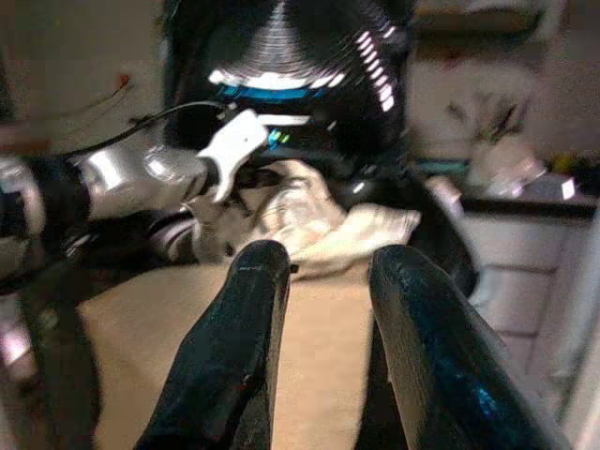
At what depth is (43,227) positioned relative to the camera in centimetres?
26.9

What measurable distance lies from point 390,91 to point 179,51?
0.385m

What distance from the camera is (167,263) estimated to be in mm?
449

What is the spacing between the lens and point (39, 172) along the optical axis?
0.269m

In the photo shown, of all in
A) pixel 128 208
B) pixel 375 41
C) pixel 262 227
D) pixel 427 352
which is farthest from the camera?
pixel 375 41

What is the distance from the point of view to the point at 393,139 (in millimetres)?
656

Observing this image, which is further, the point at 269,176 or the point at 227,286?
the point at 269,176

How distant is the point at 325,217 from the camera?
46.9 centimetres

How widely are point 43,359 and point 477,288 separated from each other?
0.539 m

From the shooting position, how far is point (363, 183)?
0.666 m

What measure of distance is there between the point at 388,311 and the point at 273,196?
15.65 inches

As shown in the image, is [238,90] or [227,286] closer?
[227,286]

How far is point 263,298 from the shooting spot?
70 mm

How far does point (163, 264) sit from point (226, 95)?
14.85 inches

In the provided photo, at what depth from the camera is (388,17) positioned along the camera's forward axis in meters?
0.639

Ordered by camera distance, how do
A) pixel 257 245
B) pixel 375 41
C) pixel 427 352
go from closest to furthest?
pixel 427 352 → pixel 257 245 → pixel 375 41

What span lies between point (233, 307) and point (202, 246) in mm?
393

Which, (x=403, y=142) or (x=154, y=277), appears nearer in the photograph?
(x=154, y=277)

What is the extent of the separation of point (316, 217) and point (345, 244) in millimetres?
59

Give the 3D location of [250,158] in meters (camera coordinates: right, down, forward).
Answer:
(-0.054, -0.069, 0.423)

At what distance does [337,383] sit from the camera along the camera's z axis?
1.260ft

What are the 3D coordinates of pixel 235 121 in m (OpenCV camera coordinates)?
(-0.070, -0.109, 0.416)

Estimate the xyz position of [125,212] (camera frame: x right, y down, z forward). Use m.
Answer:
(-0.150, -0.007, 0.326)
